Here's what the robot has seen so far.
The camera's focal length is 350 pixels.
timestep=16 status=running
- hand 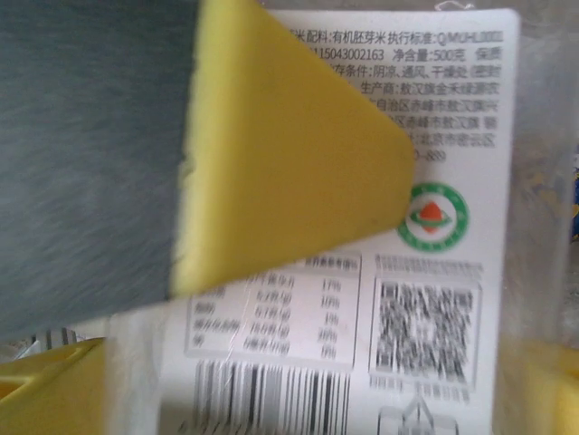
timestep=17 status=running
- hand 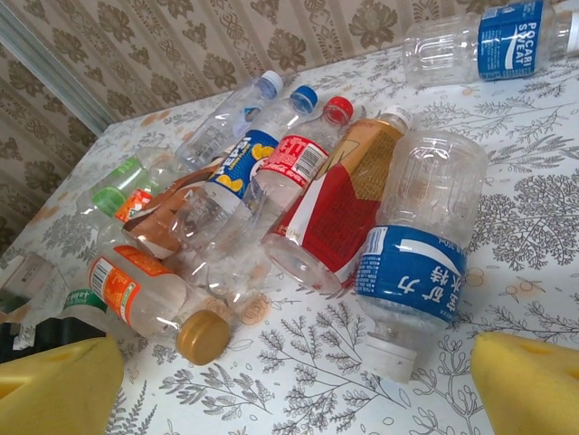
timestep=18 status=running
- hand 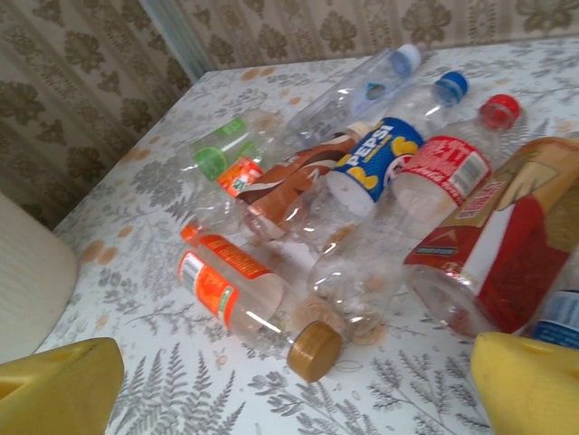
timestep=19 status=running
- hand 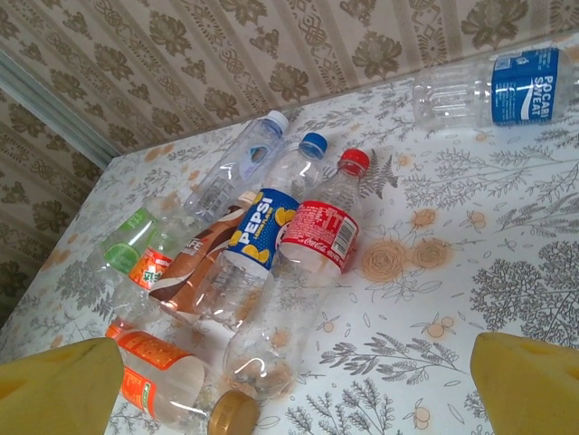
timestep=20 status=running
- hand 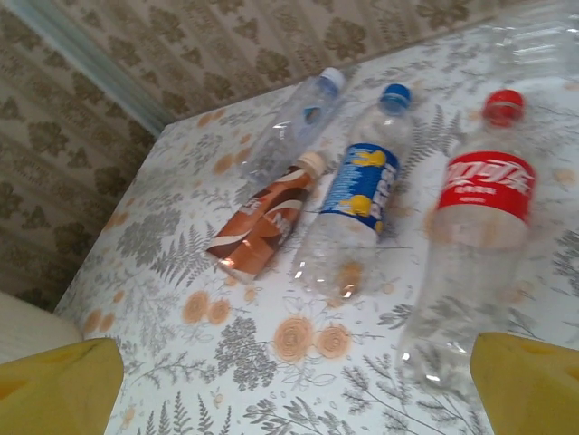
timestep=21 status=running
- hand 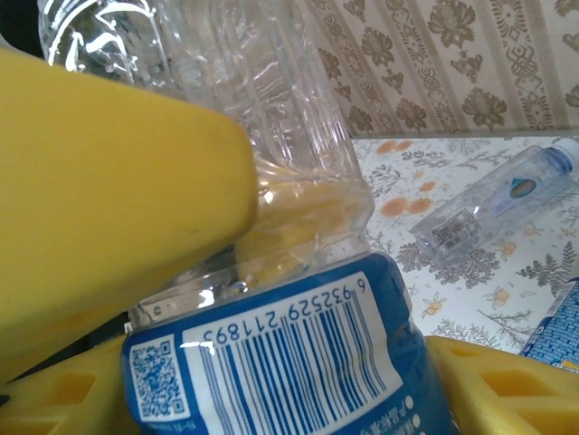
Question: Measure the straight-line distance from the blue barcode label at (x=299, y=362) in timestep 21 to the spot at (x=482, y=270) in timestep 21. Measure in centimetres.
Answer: 36.5 cm

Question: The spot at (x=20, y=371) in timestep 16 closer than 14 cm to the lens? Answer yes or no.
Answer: yes

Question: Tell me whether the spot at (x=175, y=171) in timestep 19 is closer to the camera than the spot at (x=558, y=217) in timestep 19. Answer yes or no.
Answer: no

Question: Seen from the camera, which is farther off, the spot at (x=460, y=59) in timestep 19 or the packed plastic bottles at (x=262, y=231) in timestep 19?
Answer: the spot at (x=460, y=59) in timestep 19

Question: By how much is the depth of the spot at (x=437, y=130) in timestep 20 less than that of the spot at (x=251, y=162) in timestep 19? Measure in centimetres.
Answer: 10.2 cm

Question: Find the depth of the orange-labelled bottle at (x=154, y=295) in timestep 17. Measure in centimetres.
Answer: 30.1 cm

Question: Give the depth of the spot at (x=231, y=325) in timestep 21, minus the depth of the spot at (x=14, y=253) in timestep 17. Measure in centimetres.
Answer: -52.8 cm

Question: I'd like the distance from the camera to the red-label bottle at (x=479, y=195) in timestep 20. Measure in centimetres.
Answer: 23.1 cm

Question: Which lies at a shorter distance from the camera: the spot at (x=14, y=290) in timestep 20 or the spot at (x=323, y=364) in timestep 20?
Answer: the spot at (x=323, y=364) in timestep 20

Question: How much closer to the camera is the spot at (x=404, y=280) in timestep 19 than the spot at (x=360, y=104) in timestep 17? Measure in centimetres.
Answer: 12.4 cm

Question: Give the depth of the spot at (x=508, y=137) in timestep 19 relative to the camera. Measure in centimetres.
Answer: 33.9 cm

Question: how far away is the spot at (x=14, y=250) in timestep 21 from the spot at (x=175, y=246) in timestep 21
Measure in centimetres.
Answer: 1.4 cm

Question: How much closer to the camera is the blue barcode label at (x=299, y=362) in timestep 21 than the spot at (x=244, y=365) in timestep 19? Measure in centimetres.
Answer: 23.1 cm

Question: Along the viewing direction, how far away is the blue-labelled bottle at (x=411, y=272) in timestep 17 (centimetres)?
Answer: 20.4 cm

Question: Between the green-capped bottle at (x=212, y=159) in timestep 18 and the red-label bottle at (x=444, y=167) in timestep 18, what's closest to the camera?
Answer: the red-label bottle

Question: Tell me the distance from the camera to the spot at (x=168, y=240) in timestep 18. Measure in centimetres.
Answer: 43.5 cm

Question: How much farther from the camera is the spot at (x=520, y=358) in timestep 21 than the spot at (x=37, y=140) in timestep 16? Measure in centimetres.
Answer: 3.3 cm

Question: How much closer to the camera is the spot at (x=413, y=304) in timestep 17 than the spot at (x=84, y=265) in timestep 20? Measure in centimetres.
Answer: 43.6 cm

